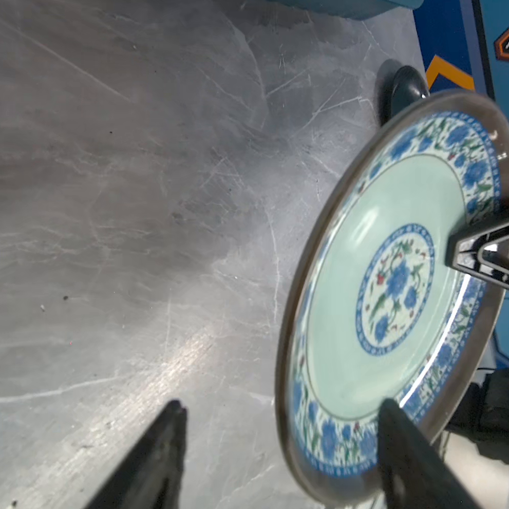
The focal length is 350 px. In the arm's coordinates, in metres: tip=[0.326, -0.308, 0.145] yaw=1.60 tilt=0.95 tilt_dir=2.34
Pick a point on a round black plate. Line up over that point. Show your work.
Round black plate: at (399, 91)
Going straight down, the gripper lands at: (279, 422)
Error right in the picture ≈ 0.331 m
Error up in the picture ≈ 0.243 m
Picture right, in the arm's axes = (cos(yaw), sin(yaw)) = (cos(1.60), sin(1.60)) = (-0.029, 1.000)
Picture up, in the arm's axes = (-sin(yaw), cos(yaw)) = (-1.000, -0.029)
Move = error right × picture right + error up × picture up = 0.331 × (-0.029, 1.000) + 0.243 × (-1.000, -0.029) = (-0.253, 0.324) m
Target = tip + move = (0.326, -0.308) + (-0.253, 0.324) = (0.073, 0.016) m
Distance to move = √((-0.253)² + 0.324²) = 0.411 m
Lined up before moving (within 0.02 m)? 0.411 ≥ 0.02, so no
